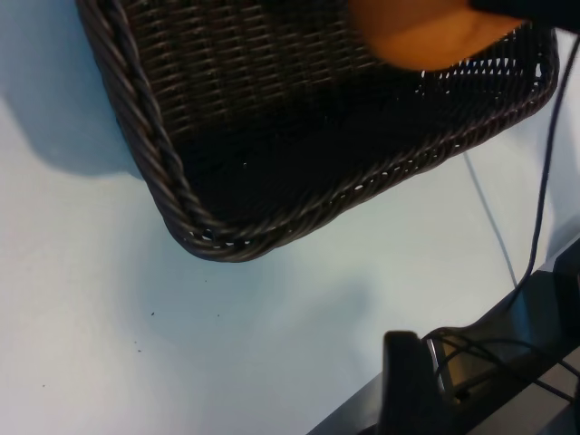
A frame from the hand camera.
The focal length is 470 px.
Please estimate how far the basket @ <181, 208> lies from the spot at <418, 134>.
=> The distance is about 14.6 centimeters.
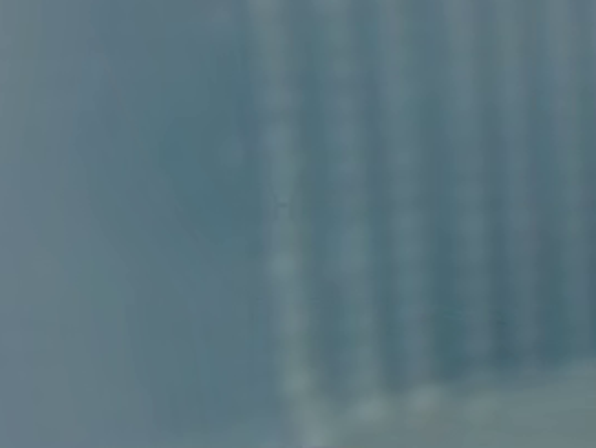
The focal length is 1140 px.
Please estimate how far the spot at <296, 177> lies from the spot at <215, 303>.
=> The distance is about 2.7 centimeters.
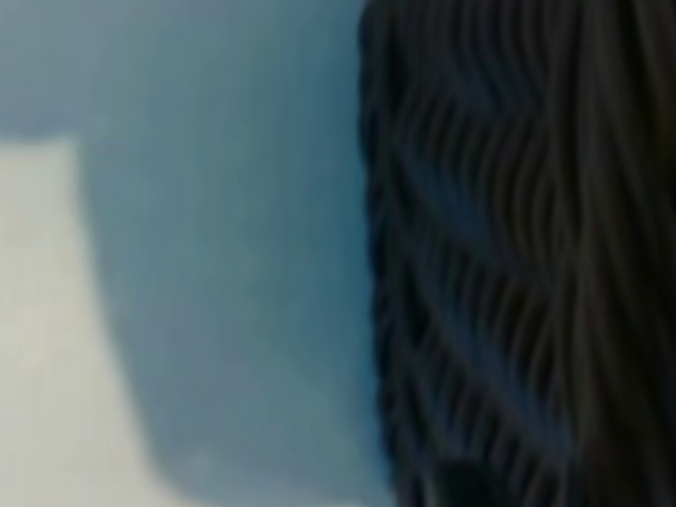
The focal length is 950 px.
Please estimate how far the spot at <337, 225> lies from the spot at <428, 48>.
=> The distance is about 4.5 centimeters.
